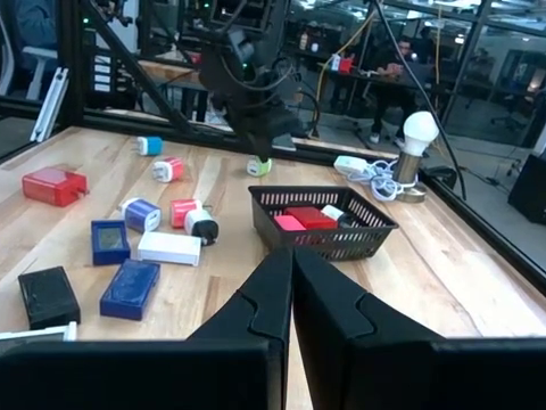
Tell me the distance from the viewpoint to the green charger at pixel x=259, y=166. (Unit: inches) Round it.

roughly 26 inches

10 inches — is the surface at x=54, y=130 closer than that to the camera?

no

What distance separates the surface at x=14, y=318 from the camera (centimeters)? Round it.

roughly 28 centimeters

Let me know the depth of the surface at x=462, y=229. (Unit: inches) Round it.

roughly 24 inches

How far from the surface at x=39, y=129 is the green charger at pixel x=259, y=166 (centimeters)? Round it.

roughly 38 centimeters

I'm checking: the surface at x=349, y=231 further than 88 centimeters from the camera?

no

